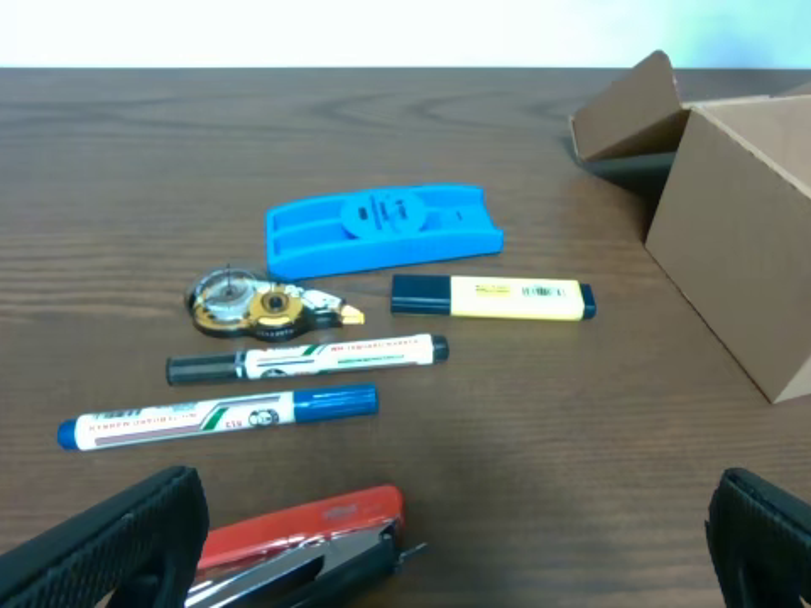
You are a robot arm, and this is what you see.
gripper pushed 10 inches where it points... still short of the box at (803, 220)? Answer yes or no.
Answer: No.
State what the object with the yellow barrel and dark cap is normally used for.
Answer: It is normally used for highlighting text on paper.
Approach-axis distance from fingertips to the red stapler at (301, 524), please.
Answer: 3.1 inches.
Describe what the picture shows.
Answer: Several office supplies are laid out on a dark wooden table beside an open cardboard box, with black gripper fingers at the lower edges.
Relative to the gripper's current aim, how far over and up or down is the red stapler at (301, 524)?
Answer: Left 2.2 inches, then down 3.7 inches.
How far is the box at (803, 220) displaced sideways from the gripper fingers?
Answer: Right 6.1 inches.
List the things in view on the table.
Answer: Blue plastic whiteboard eraser or tray, correction tape, highlighter, two markers, red stapler, cardboard box
